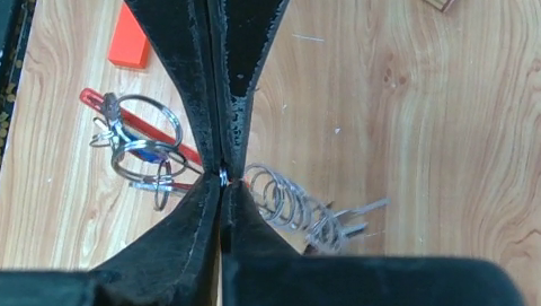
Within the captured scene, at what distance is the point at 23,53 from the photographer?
0.358 meters

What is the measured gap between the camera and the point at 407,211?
32.7cm

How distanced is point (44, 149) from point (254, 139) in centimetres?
15.1

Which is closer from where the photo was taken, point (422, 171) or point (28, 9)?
point (422, 171)

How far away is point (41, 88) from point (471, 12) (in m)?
0.319

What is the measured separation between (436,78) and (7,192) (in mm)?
313

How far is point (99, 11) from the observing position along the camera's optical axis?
357 millimetres

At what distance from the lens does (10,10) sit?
0.359m

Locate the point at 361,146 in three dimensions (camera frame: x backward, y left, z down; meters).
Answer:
(-0.335, -0.061, -0.005)

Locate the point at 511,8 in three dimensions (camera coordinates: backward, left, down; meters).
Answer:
(-0.350, -0.172, -0.104)

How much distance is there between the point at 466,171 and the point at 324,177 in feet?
0.309

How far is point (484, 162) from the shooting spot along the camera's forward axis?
331mm

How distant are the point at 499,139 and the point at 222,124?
0.872 ft

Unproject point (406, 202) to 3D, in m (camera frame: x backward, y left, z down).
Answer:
(-0.328, -0.089, 0.032)

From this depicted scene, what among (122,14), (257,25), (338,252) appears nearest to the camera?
(257,25)

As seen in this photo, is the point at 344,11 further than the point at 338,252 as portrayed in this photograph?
Yes

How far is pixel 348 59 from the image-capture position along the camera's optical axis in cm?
34.6

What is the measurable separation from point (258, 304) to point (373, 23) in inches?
13.47

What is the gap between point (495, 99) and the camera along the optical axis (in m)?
0.338

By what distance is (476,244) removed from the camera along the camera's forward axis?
32.2cm

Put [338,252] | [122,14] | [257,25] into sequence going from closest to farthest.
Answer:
[257,25] < [338,252] < [122,14]

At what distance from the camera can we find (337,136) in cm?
33.6

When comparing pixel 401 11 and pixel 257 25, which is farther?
pixel 401 11
